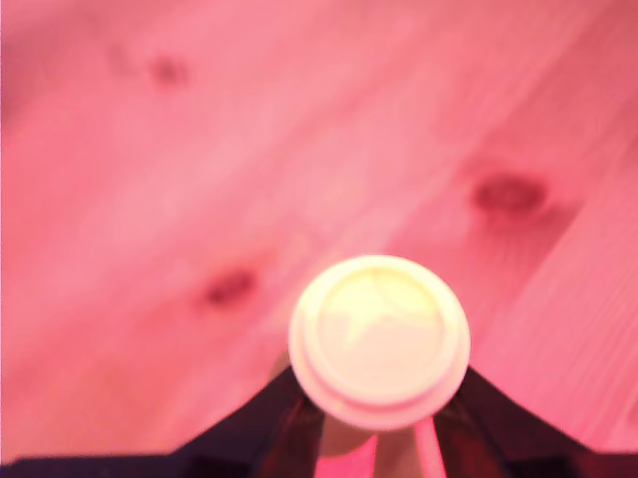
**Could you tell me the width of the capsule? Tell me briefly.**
Best guess: 0.035 m.

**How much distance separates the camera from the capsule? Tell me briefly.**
0.094 m or so.

